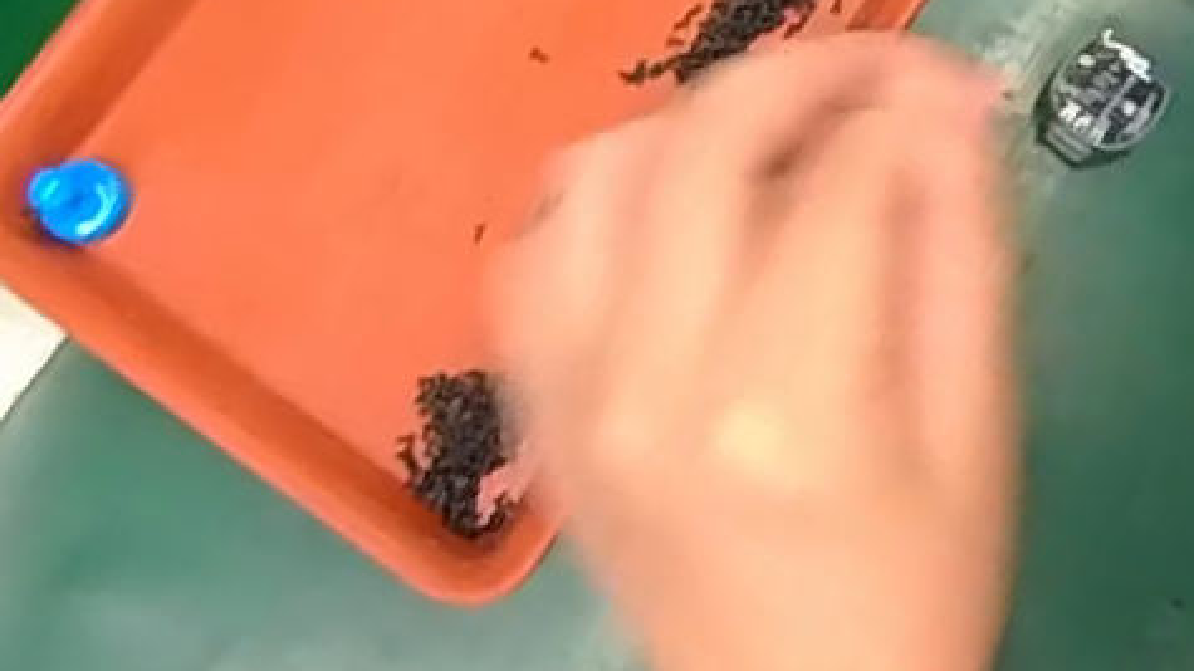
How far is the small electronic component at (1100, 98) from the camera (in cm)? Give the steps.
Opposite edges: (1141, 50), (1056, 158)
True size ≈ 3.3 cm
Size in pixels = √((1141 − 1056)² + (158 − 50)²) = 137 px
Focal length ≈ 1420 px
Distance = focal length × true size / size in pixels = 1420 × 3.3 / 137 = 34.2 cm
